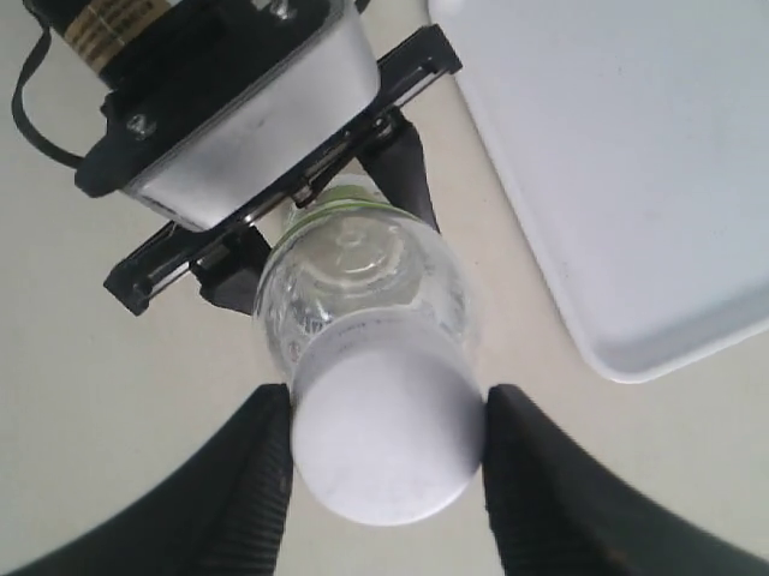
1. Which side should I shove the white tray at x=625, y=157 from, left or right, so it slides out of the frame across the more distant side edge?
right
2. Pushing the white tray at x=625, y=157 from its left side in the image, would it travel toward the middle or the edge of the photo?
the edge
